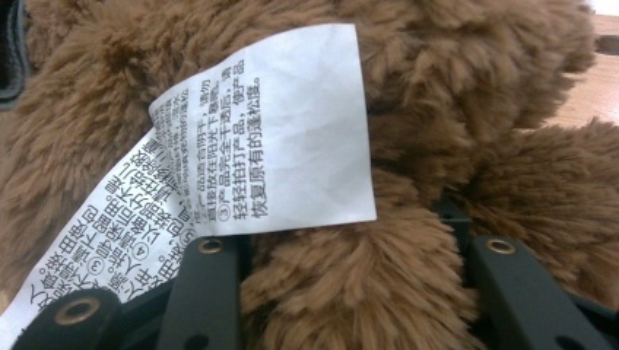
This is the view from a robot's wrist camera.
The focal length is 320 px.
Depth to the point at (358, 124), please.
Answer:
6.8 cm
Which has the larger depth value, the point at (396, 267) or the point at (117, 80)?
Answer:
the point at (117, 80)
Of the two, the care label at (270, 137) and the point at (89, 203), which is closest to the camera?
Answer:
the care label at (270, 137)
